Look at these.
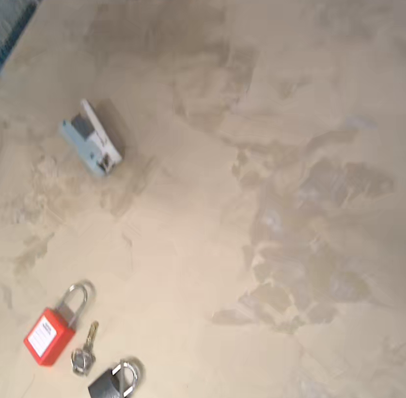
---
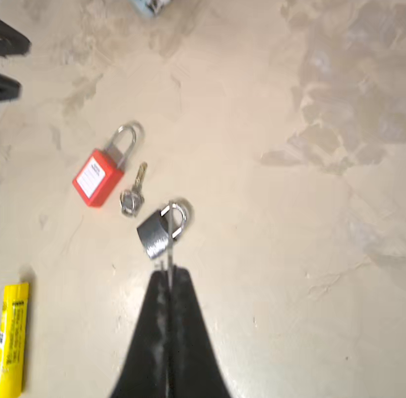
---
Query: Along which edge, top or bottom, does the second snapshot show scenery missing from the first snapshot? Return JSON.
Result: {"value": "bottom"}
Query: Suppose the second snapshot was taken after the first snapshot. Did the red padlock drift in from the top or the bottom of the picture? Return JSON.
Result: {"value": "the bottom"}
